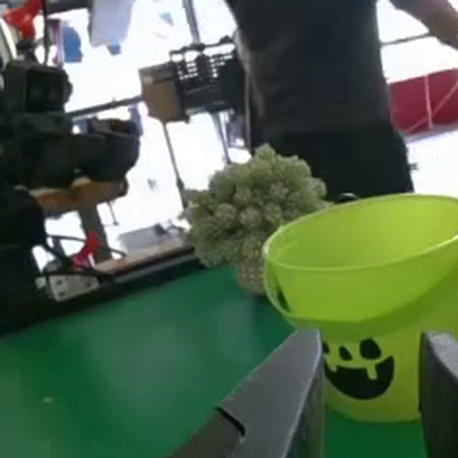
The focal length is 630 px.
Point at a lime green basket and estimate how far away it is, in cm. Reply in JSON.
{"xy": [402, 288], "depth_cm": 32.5}
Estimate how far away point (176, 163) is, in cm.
332.2
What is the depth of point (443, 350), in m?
0.10
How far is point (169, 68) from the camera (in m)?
3.25
